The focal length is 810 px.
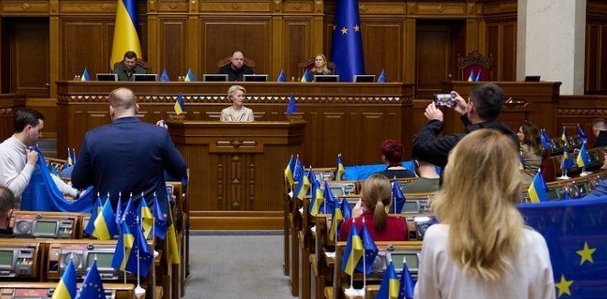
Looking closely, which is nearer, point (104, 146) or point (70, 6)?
point (104, 146)

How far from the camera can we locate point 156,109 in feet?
35.3

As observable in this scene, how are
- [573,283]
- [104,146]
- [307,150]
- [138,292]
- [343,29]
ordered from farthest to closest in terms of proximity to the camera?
1. [343,29]
2. [307,150]
3. [104,146]
4. [138,292]
5. [573,283]

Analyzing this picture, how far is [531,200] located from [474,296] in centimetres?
288

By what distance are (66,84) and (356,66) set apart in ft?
17.4

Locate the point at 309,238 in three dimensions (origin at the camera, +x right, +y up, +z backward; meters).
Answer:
(0.04, -0.66, -6.13)

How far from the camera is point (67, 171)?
744 centimetres

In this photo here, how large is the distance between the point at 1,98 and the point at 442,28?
27.7ft

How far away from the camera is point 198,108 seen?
1080 cm

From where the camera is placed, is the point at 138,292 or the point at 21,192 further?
the point at 21,192

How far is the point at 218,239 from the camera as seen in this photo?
890 cm

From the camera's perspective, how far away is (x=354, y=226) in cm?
424

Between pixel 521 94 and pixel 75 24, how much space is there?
8.01 metres

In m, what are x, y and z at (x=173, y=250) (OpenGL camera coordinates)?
(-0.86, -0.67, -5.40)

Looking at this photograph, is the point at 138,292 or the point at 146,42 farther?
the point at 146,42

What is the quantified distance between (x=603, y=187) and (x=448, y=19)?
10.5 metres

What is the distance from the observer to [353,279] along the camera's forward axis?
4322mm

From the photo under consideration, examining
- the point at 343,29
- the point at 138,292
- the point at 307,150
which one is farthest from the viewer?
the point at 343,29

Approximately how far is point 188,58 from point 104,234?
1021 cm

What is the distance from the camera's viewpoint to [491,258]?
2.44 meters

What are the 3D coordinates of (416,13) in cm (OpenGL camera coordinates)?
(212, 257, -1546)

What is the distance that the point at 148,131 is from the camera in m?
5.38

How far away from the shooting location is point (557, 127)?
13.1 m
